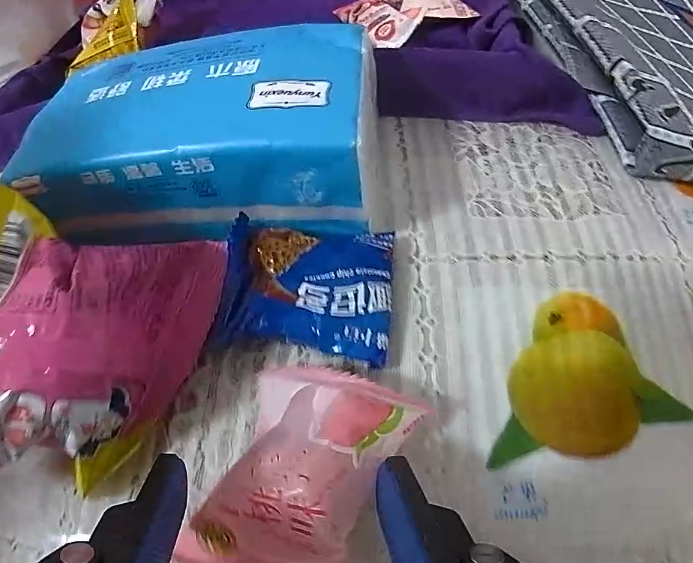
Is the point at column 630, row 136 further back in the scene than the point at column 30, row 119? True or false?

false

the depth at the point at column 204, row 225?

about 0.176 metres

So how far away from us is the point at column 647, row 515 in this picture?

about 0.113 metres

